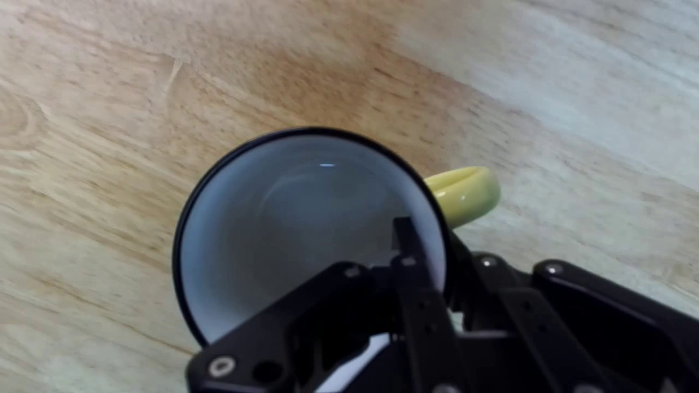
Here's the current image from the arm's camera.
1. Could you work out the distance between pixel 315,54 and pixel 227,347? Give it in cm. Use a full sentence.
Between pixel 315,54 and pixel 227,347, the distance is 16.8 cm.
2. Give me the direct distance from pixel 286,109 to pixel 264,81. Give it in cm. Use a full sentence.
Going straight from pixel 286,109 to pixel 264,81 covers 1.9 cm.
3. Compute the depth of pixel 264,81 in camera coordinates. Give it in cm. Use a full sentence.
Pixel 264,81 sits 21.6 cm from the camera.
4. what is distance of pixel 176,118 to the camera
Give it in cm. Use a full sentence.
The image puts pixel 176,118 at a depth of 21.8 cm.
5. Distance of pixel 286,109 from camera < 37 cm?
yes
6. Work out how far pixel 227,347 is from the camera's viewpoint. Give it in cm. Use a full sentence.
Along the camera's viewing axis, pixel 227,347 is 8.9 cm out.
